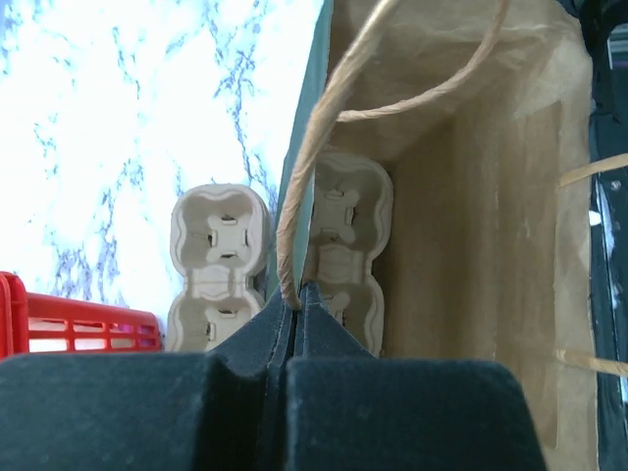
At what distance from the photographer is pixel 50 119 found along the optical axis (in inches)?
21.34

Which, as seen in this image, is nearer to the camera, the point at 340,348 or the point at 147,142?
the point at 340,348

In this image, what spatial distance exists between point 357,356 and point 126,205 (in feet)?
1.65

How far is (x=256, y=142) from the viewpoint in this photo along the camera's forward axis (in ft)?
1.60

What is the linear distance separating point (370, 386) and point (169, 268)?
1.599ft

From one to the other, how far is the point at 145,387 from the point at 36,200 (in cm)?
62.1

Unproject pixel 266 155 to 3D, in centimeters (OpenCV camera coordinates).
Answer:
(-6.3, -10.7, 48.4)

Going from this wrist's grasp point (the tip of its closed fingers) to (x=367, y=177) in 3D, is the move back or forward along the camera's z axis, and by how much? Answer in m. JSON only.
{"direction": "forward", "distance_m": 0.079}

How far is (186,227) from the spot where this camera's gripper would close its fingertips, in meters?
0.31

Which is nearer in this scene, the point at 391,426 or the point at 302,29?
the point at 391,426

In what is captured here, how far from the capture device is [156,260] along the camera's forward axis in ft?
1.59

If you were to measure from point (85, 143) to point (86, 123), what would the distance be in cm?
3.1

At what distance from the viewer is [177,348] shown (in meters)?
0.40

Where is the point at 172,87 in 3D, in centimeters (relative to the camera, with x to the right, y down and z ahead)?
(-19.7, -20.7, 51.9)

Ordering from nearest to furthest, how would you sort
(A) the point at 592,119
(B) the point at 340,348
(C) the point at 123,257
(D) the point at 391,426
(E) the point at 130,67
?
1. (D) the point at 391,426
2. (B) the point at 340,348
3. (A) the point at 592,119
4. (C) the point at 123,257
5. (E) the point at 130,67

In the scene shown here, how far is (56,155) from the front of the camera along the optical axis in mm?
531

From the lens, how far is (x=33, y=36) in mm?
568

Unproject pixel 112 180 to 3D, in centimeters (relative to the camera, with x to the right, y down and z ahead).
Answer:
(-27.4, -8.1, 51.2)

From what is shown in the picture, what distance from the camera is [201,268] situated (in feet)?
1.36

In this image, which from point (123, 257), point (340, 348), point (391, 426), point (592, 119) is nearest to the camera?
point (391, 426)

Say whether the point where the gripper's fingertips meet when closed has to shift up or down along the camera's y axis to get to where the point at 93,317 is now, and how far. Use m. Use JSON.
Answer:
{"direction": "down", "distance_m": 0.051}

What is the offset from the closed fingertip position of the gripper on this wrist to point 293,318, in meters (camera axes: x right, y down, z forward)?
(0.000, 0.002, -0.046)

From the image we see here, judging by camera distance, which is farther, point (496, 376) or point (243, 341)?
point (243, 341)

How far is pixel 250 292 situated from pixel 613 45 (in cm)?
49.5

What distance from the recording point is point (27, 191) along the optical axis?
1.737ft

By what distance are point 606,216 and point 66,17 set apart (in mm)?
767

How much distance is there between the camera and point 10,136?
1.798 ft
